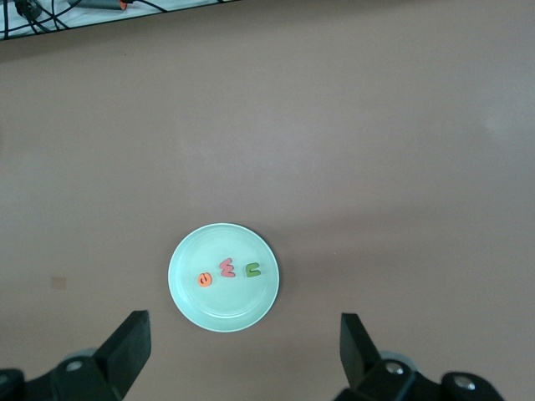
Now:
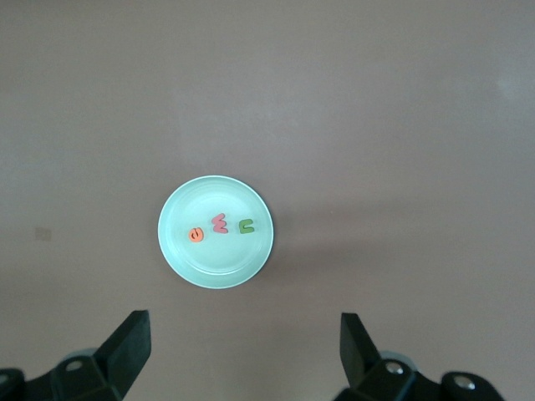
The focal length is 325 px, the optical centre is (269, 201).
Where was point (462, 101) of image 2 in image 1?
[453, 143]
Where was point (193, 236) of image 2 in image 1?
[202, 281]
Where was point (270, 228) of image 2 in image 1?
[275, 271]
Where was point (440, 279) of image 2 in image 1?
[445, 315]
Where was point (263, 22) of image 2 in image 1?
[262, 78]
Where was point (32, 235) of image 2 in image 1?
[48, 284]
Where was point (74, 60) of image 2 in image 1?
[88, 120]
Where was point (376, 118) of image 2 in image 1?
[372, 162]
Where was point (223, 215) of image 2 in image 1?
[230, 260]
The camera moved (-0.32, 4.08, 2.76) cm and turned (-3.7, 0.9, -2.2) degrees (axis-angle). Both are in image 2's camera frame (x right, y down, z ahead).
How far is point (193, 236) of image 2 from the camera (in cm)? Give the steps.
Same point in image 1: (202, 281)
Lens distortion: small
Corrected for the turn = (202, 281) rotated by (3.7, -0.9, 2.2) degrees = (195, 257)
Shift in y = 257 - 236 = 21 px
Pixels from centre = 257 - 201 = 56 px
Depth = (focal length × move down - pixels from centre × move ahead) / shift = (325 × 4.08 - 56 × 2.76) / 21 = (1326 - 154.56) / 21 = 1171.44 / 21 = 55.8 cm
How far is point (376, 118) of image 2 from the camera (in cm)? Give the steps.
Same point in image 1: (372, 162)
Lens distortion: small
Corrected for the turn = (372, 162) rotated by (3.7, -0.9, 2.2) degrees = (369, 145)
Shift in y = 145 - 118 = 27 px
Pixels from centre = 145 - 201 = -56 px
Depth = (focal length × move down - pixels from centre × move ahead) / shift = (325 × 4.08 - (-56) × 2.76) / 27 = (1326 - (-154.56)) / 27 = 1480.56 / 27 = 54.8 cm
